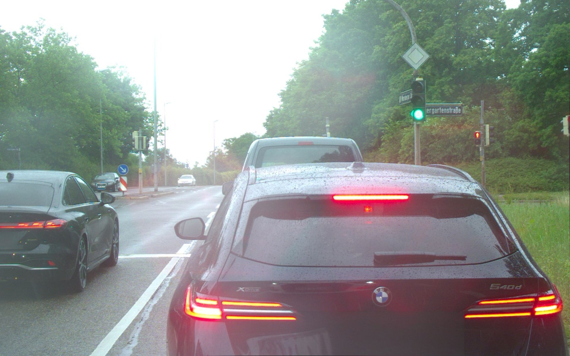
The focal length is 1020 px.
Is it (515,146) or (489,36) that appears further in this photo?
(489,36)

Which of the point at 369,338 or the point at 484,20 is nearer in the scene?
the point at 369,338

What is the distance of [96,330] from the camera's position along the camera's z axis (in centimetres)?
928

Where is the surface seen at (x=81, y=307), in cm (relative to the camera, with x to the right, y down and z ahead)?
(-213, 139, 1074)

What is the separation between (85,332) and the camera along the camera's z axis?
30.3 feet

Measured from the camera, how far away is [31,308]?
1086cm

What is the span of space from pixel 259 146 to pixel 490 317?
7.65 metres

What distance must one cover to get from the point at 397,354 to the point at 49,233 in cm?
764

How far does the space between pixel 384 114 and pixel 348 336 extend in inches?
2164

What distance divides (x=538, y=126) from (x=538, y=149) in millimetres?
1168

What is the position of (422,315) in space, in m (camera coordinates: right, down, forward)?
(0.57, 0.57, 4.16)

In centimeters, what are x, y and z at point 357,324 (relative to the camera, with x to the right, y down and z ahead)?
(31, 62, 419)

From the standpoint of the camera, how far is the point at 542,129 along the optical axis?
48877 mm

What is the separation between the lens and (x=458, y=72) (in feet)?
204

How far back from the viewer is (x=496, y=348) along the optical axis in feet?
13.6

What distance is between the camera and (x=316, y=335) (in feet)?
13.7

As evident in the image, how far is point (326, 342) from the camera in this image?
393 centimetres

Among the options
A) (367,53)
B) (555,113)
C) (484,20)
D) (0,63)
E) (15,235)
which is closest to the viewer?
(15,235)

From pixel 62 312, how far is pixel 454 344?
7.35m

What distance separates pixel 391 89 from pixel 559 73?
22.3 m

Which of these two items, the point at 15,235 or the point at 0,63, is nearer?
the point at 15,235

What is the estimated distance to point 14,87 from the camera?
245ft

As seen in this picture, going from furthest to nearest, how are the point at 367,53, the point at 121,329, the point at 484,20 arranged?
the point at 367,53 → the point at 484,20 → the point at 121,329
